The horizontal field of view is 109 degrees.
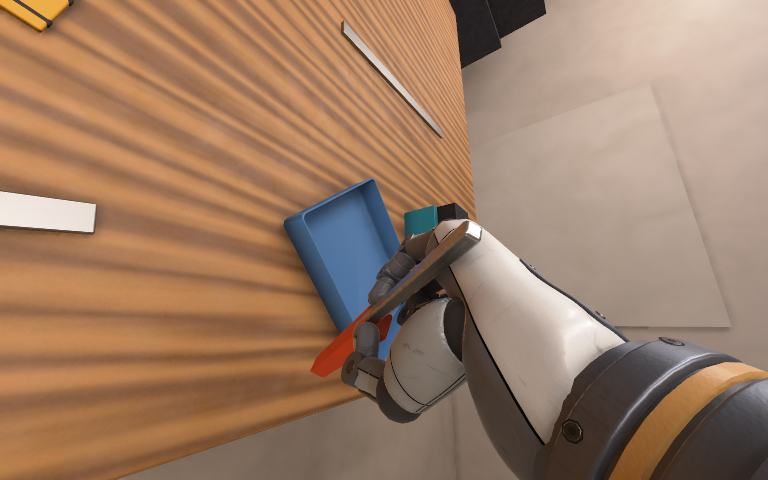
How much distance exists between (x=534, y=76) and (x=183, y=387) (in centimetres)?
342.6

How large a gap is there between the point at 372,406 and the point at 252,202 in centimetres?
163.2

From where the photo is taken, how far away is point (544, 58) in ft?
8.841

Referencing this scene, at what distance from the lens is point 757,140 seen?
1758 mm

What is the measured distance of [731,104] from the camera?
1.864 meters

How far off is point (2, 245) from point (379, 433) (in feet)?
6.112

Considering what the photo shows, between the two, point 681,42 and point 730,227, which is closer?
point 730,227

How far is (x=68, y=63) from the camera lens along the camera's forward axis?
26.7 centimetres

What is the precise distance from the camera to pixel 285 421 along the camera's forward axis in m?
0.385

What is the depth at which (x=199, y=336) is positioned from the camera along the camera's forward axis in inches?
12.50

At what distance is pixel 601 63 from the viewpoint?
238.8 cm

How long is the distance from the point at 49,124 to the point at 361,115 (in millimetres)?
520

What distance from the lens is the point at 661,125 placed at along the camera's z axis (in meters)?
2.040

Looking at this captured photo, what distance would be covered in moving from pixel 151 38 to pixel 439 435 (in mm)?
2700

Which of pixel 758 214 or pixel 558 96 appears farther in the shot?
pixel 558 96

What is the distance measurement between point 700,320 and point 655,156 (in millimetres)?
1145

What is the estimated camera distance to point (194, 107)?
1.166 ft

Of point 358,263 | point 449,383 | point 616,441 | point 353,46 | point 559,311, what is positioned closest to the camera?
point 616,441

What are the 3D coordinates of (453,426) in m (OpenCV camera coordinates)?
(0.607, 1.628, 2.427)

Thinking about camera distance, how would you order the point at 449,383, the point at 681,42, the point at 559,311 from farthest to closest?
1. the point at 681,42
2. the point at 449,383
3. the point at 559,311

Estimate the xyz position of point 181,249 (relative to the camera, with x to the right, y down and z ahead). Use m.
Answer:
(-0.231, 0.011, 0.318)

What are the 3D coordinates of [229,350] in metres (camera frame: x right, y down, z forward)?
(-0.189, 0.135, 0.341)
